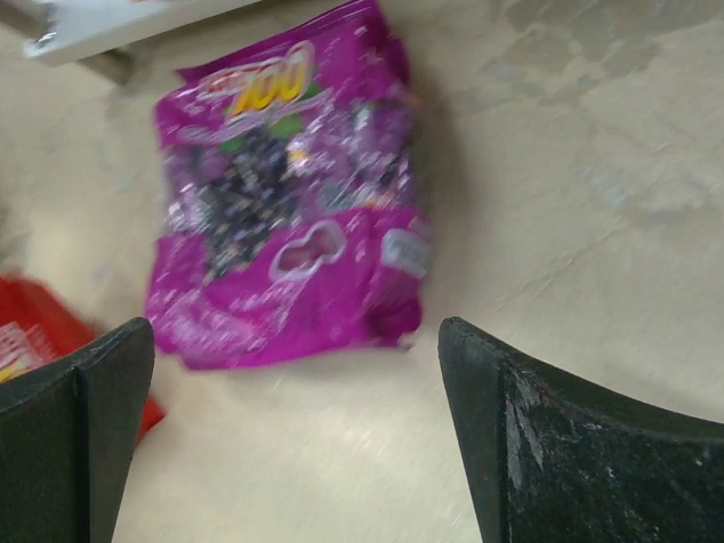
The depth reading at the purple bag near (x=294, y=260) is 8.9 inches.
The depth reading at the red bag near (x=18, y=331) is 11.6 inches.
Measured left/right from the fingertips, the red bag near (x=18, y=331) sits 6.6 inches left.
